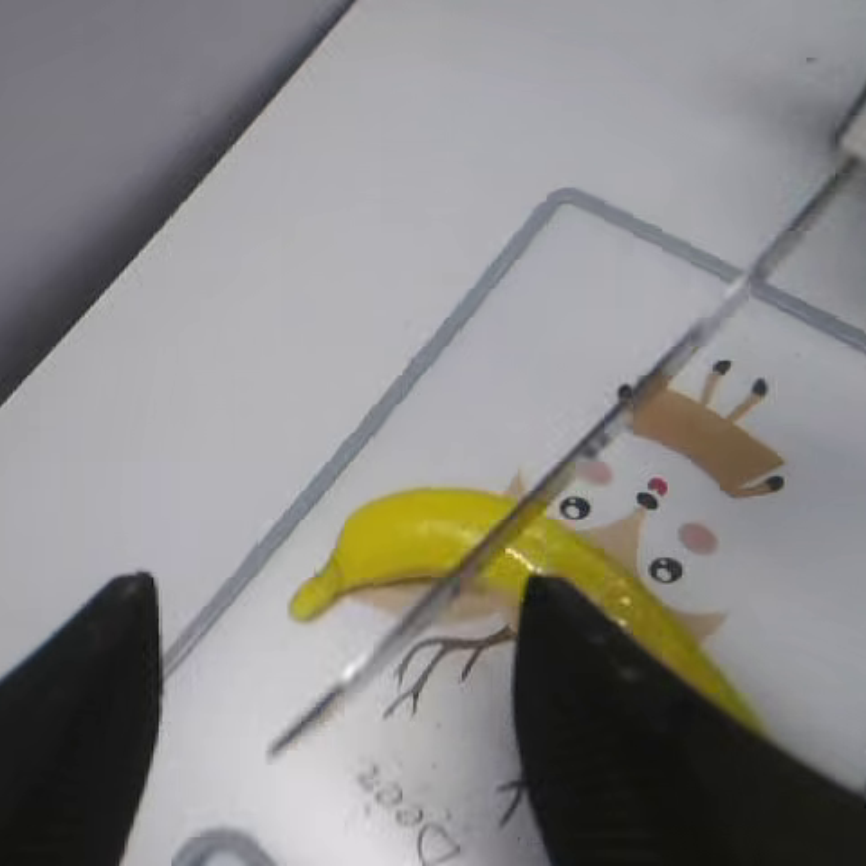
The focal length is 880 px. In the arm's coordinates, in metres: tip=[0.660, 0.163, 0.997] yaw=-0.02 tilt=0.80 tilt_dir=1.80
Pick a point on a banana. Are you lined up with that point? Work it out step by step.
Banana: pixel (414, 533)
Spot straight below the gripper: (482, 738)
Offset right in the image ≈ -0.017 m
Offset up in the image ≈ 0.070 m
Image right, in the arm's axes = (cos(yaw), sin(yaw)) = (cos(-0.02), sin(-0.02)) = (1.000, -0.020)
Image up, in the arm's axes = (-sin(yaw), cos(yaw)) = (0.020, 1.000)
Move = offset right · image right + offset up · image up = -0.017 · (1.000, -0.020) + 0.070 · (0.020, 1.000) = (-0.016, 0.070) m
New position = tip + move = (0.660, 0.163) + (-0.016, 0.070) = (0.644, 0.233) m
Distance to move = √((-0.016)² + 0.070²) = 0.072 m
Lined up (within 0.02 m)? 0.072 ≥ 0.02, so no
